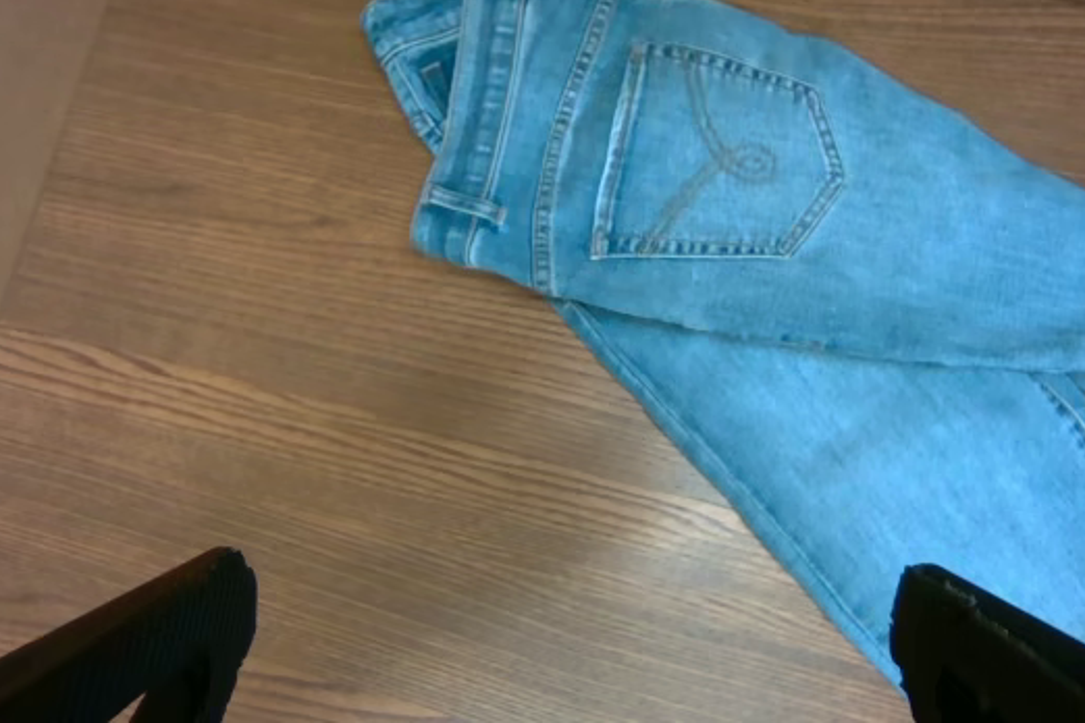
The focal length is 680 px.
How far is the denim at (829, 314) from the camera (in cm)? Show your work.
Actual size ~ 28.3 cm
Edges: (727, 498), (945, 108)
Size in the image = sqrt((945 - 727)**2 + (498 - 108)**2) = 447 px
Distance from the camera = focal length * actual size / size in the image = 680 * 28.3 / 447 = 43.1 cm
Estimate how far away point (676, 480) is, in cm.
41.9
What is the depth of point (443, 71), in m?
0.449
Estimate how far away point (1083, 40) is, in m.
0.441
